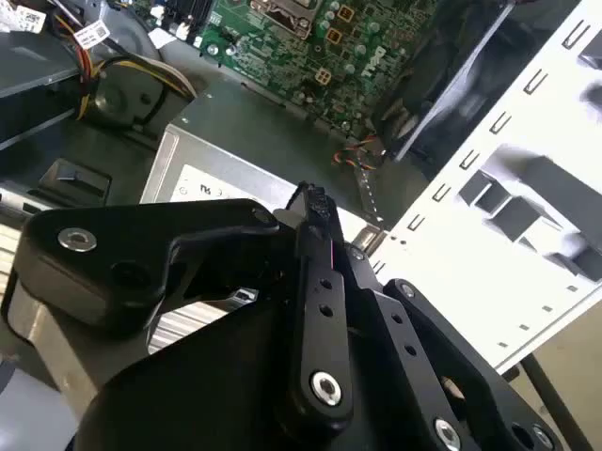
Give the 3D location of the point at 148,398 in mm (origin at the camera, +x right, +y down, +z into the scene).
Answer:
(-23, 26, 55)

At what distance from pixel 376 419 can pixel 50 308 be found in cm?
6.4

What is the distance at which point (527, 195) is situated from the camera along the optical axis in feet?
1.274

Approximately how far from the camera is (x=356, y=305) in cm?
10.2

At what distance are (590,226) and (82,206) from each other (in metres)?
0.368

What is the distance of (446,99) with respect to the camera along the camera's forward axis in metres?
0.195

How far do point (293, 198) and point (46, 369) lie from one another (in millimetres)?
104

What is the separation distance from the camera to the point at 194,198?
225mm

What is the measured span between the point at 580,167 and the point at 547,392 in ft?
4.687

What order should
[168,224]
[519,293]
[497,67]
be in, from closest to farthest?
1. [168,224]
2. [497,67]
3. [519,293]

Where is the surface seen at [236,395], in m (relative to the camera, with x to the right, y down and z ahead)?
(-0.011, 0.029, 0.063)

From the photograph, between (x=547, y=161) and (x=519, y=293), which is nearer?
(x=547, y=161)

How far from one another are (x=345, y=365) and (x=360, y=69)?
0.300 m

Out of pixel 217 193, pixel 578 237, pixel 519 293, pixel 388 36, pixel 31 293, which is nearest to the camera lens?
pixel 31 293

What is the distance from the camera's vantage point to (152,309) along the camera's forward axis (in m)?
0.068

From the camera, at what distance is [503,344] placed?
1.706 ft

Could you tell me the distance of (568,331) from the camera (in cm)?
167.6

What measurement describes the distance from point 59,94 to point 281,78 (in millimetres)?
173

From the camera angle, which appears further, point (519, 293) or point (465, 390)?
point (519, 293)

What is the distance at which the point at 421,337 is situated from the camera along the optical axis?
104 mm

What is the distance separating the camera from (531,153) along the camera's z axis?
36.3 cm

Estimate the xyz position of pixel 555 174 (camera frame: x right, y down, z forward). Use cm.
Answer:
(23.9, -4.7, 34.5)

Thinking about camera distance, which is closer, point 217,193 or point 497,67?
point 497,67
